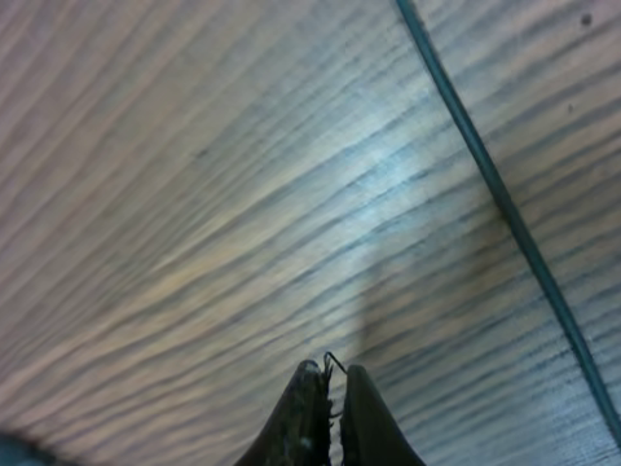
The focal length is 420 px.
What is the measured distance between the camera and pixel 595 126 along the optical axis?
10.7cm

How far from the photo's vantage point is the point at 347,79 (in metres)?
0.127

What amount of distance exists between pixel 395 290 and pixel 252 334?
0.176ft

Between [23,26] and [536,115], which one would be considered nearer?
[536,115]

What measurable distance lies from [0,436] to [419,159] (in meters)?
0.221

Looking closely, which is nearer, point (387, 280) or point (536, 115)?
point (536, 115)

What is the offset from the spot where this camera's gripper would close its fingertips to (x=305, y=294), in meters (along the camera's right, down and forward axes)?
(-0.008, -0.014, 0.047)

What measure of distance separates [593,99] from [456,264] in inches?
2.29

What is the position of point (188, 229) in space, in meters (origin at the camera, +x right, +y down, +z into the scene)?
(-0.043, -0.001, 0.153)

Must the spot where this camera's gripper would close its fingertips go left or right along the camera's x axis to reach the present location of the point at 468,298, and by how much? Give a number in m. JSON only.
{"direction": "right", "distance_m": 0.041}

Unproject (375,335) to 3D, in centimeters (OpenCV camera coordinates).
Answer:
(2.2, 3.3, 13.5)

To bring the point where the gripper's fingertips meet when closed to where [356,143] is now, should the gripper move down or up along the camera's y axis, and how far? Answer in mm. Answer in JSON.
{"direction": "up", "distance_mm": 62}

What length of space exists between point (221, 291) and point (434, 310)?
0.074m

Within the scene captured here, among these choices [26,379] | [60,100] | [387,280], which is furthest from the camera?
[26,379]

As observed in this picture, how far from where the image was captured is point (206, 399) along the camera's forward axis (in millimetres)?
161

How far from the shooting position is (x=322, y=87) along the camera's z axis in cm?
13.0

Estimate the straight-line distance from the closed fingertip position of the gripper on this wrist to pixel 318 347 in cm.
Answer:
4.8

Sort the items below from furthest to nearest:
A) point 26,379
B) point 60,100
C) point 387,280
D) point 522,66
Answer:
point 26,379 → point 60,100 → point 387,280 → point 522,66

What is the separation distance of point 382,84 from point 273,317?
0.084 m

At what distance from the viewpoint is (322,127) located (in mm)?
132

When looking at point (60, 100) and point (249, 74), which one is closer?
point (249, 74)

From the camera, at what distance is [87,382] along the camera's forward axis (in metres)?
0.179

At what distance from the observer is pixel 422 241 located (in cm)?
12.6

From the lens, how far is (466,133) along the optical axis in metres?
0.118

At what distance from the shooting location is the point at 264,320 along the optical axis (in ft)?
0.485

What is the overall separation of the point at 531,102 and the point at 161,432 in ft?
0.579

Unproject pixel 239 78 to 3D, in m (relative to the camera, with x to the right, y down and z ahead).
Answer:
(-0.023, -0.050, 0.138)
